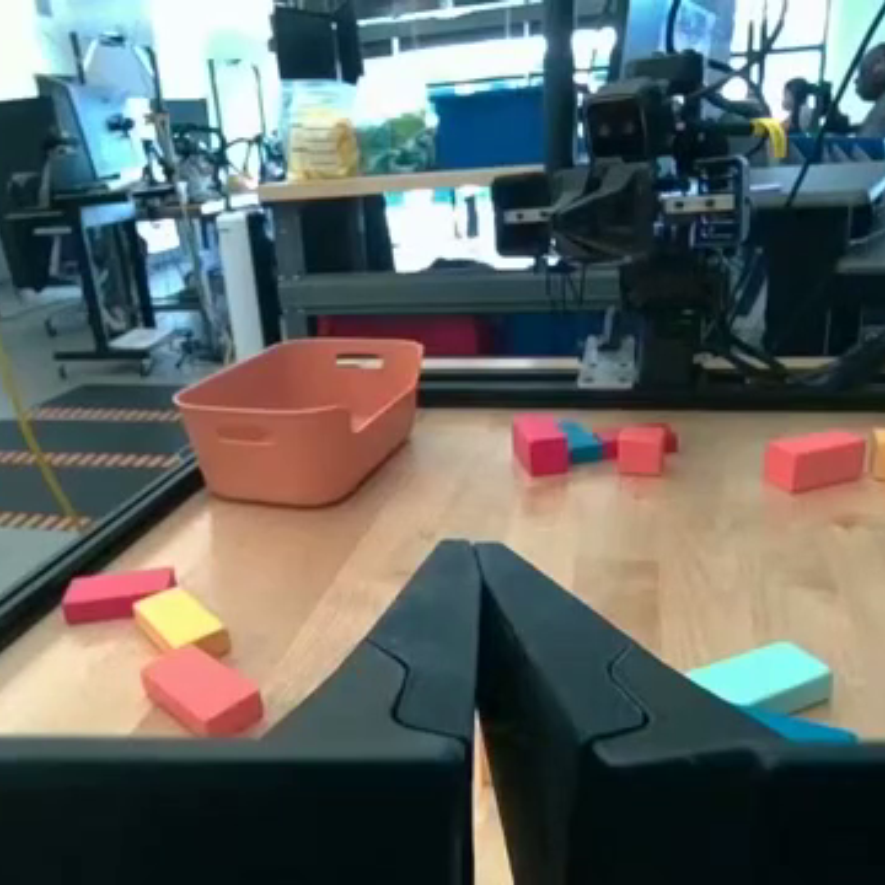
With respect to the small light-blue block near (775, 679), is the orange block near (195, 687) on the right or the left as seen in the photo?
Answer: left
Which vertical image direction gets the gripper lined up with the small light-blue block near (775, 679)?
Answer: down
Would the fingertips undershoot the level of the small light-blue block near (775, 679) were the gripper moved 460 millimeters forward along its axis?
Answer: No.
Is it true that advancing the gripper 100 millimeters would make its fingertips overshoot the orange block near (195, 687)?
Answer: No.
